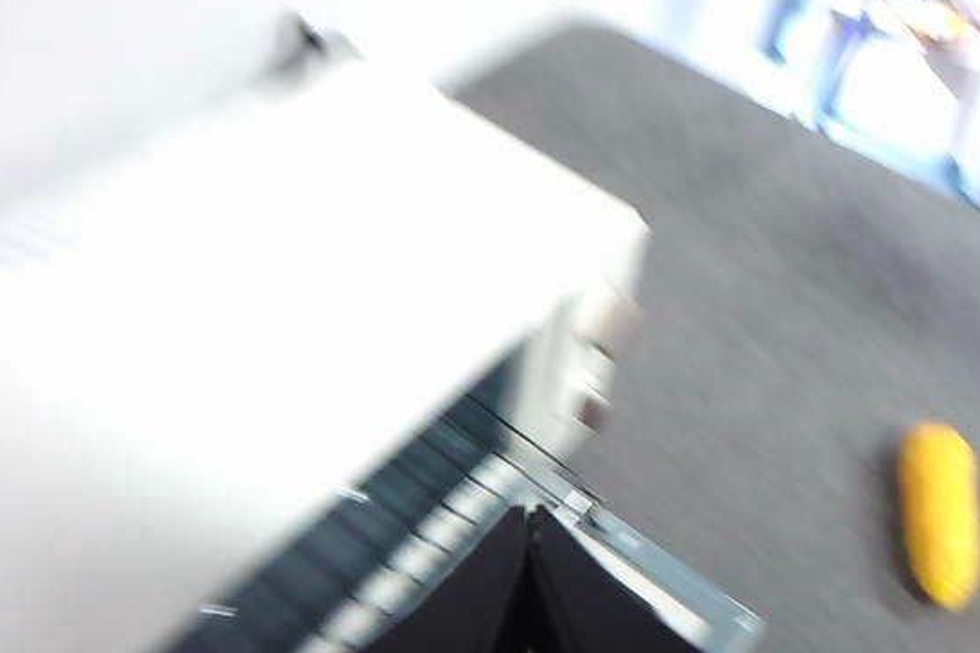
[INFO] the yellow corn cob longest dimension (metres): 0.131
